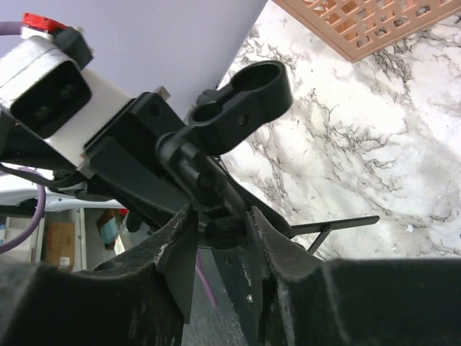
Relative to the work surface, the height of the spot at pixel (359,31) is 5 centimeters.
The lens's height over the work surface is 34 centimeters.
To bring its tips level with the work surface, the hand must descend 25 centimeters.
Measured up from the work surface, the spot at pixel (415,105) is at 0 centimeters.
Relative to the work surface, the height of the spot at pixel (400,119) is 0 centimeters.
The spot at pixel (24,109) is 34 centimeters above the work surface.
